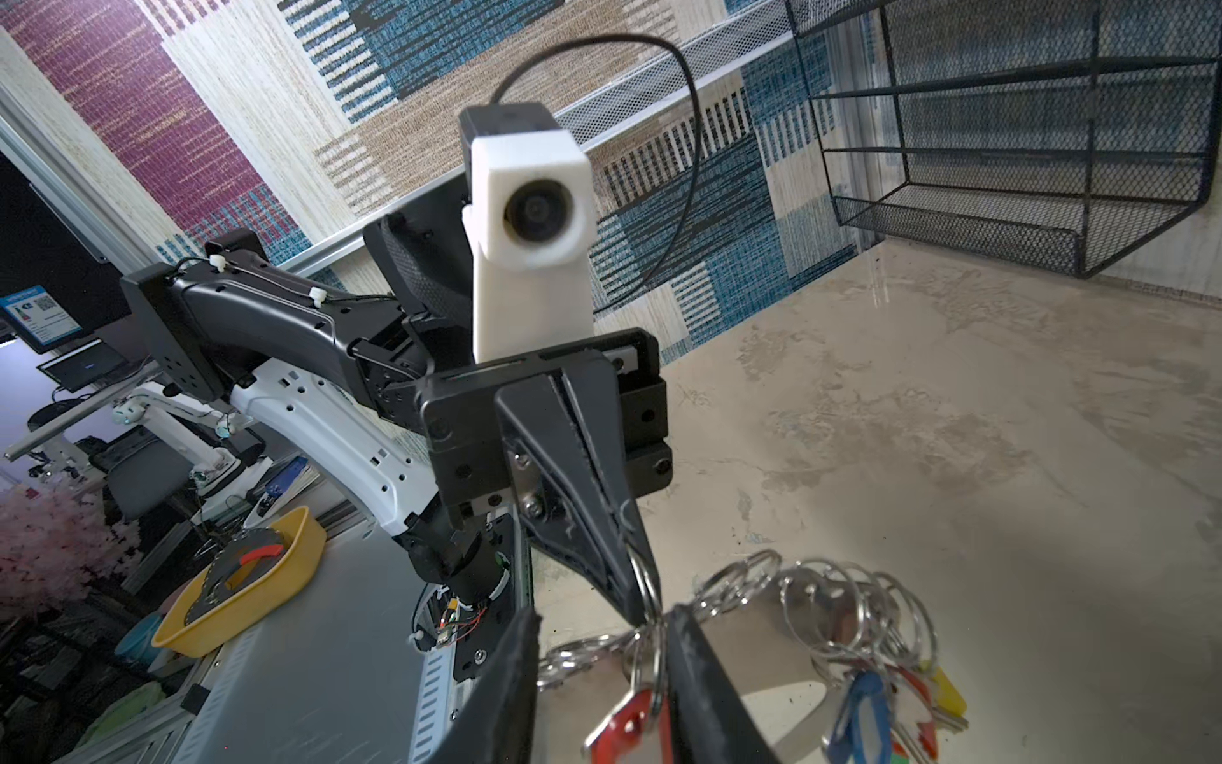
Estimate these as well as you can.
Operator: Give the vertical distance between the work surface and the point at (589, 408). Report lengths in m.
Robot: Its height is 0.301 meters.
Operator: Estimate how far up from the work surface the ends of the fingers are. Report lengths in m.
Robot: I'd estimate 0.292 meters.
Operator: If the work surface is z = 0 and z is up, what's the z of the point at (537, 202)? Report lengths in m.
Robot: It's 0.361 meters up.
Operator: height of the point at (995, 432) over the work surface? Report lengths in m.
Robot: It's 0.000 meters up.
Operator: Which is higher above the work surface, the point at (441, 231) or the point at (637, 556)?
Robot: It's the point at (441, 231).
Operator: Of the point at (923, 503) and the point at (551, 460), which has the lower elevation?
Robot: The point at (923, 503) is lower.
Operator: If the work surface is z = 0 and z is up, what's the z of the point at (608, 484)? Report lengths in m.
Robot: It's 0.293 meters up.
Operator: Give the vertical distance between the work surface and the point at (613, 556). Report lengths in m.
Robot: Its height is 0.287 meters.
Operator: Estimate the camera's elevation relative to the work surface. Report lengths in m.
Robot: The camera is at 0.375 meters.
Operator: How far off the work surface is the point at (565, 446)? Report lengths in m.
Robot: Its height is 0.301 meters.
